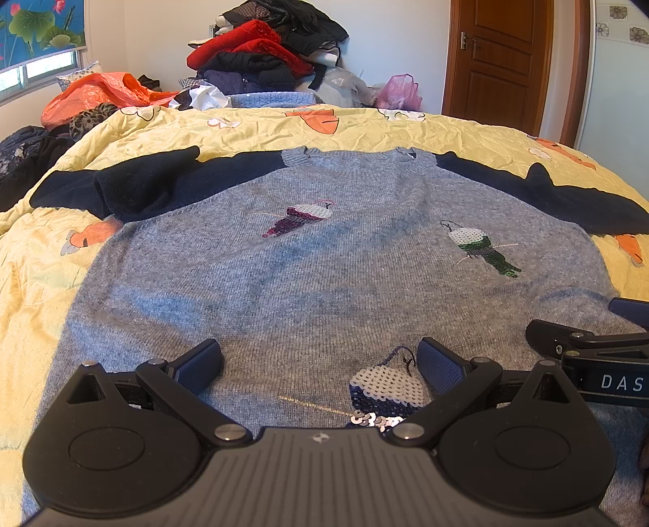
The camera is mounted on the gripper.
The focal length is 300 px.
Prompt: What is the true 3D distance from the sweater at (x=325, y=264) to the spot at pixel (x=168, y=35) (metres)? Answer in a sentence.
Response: The Euclidean distance from the sweater at (x=325, y=264) to the spot at pixel (x=168, y=35) measures 2.70 metres.

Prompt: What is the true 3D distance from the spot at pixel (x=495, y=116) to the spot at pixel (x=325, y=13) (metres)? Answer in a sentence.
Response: The Euclidean distance from the spot at pixel (x=495, y=116) to the spot at pixel (x=325, y=13) measures 1.48 metres.

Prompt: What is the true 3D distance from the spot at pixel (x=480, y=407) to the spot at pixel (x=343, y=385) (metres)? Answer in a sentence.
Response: The Euclidean distance from the spot at pixel (x=480, y=407) to the spot at pixel (x=343, y=385) measures 0.07 metres.

